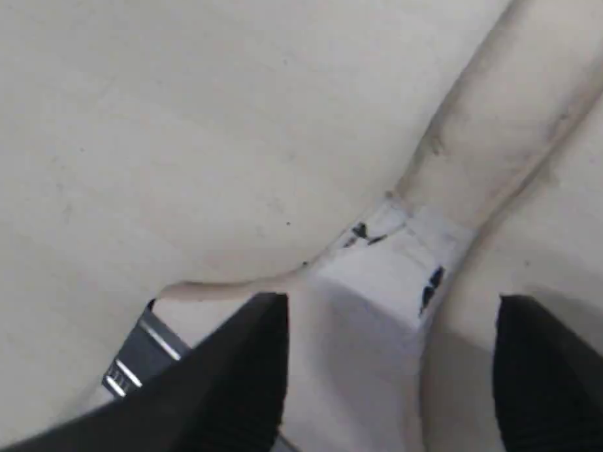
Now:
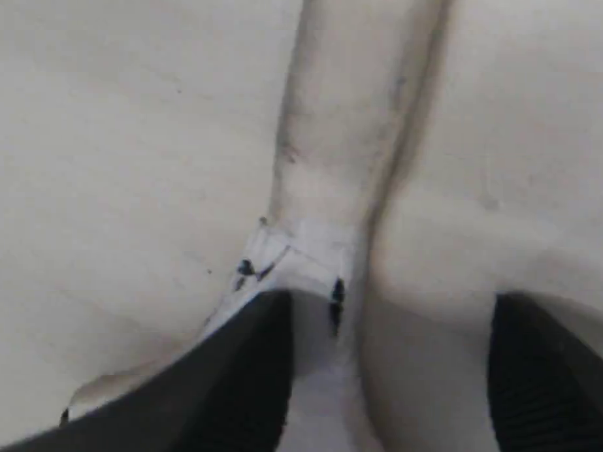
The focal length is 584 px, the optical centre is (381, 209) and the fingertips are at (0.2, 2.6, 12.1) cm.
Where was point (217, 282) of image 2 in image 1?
[297, 235]
